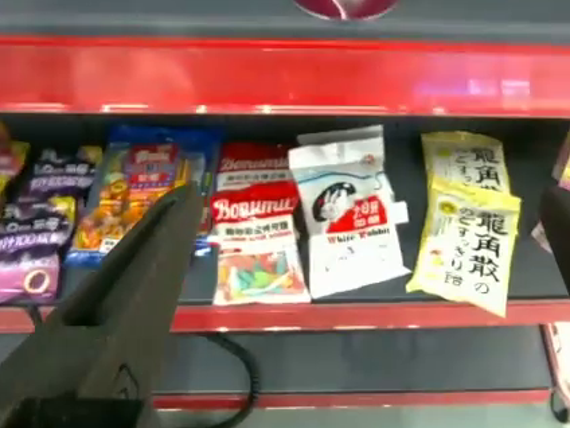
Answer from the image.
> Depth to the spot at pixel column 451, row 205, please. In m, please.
0.641 m
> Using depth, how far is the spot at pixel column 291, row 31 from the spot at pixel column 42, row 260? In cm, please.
54.5 cm
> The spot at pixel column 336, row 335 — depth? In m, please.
0.977 m
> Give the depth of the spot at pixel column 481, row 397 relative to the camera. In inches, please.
35.8 in
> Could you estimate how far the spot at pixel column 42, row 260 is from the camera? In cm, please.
64.3 cm
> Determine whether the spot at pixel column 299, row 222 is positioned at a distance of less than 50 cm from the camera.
no
